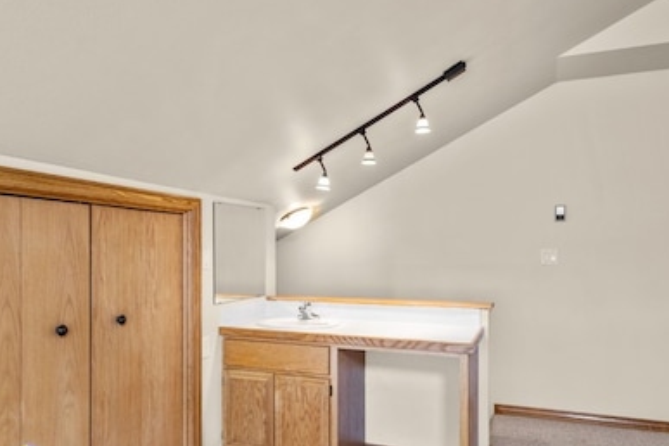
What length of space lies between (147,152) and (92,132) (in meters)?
0.33

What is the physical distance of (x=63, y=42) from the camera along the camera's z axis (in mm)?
1412

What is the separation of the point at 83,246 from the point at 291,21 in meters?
1.29

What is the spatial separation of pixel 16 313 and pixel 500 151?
3322 millimetres

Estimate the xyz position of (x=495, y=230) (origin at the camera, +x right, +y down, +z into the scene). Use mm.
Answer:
(1253, 73, 3900)

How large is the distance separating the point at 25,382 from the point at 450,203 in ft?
10.2

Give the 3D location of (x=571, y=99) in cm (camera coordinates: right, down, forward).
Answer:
(173, -89, 374)

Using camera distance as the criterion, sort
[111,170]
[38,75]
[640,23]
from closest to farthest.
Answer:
[38,75] < [111,170] < [640,23]

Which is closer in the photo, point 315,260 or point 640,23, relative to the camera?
point 640,23

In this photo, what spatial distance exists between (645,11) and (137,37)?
307 centimetres

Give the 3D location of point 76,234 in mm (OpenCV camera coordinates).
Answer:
(-1101, 54, 2128)

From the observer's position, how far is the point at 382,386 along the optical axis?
314 centimetres

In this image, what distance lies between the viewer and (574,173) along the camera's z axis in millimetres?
3716

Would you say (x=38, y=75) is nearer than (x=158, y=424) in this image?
Yes

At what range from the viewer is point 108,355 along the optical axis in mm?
2239

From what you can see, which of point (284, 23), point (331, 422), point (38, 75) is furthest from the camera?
point (331, 422)

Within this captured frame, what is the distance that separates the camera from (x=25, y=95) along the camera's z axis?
1.55m

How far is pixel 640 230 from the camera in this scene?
11.7 ft

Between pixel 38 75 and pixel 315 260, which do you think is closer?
pixel 38 75

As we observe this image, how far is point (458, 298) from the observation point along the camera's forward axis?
3969 millimetres

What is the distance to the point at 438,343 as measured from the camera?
2.51m

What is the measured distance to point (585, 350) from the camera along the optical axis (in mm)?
3632

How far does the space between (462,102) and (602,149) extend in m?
1.22
